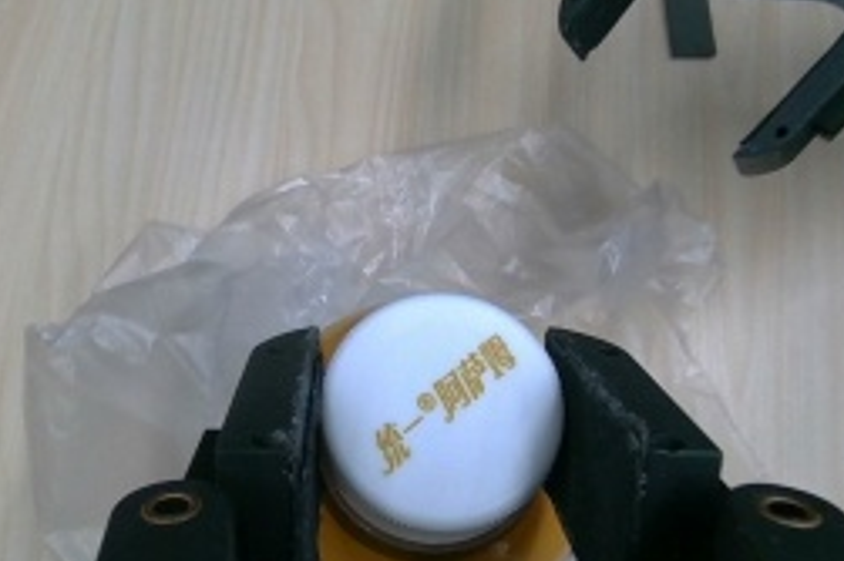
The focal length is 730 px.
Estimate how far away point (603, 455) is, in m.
0.08
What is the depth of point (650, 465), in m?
0.07
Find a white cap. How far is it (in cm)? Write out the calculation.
Position in the image: (442, 421)
Edge pixels: (442, 297), (442, 545)
Size in the image = 545 - 297 = 248 px
Real size ≈ 3.2 cm
Distance = focal length × real size / size in the image = 730 × 3.2 / 248 = 9.4 cm
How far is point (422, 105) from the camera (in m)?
0.34
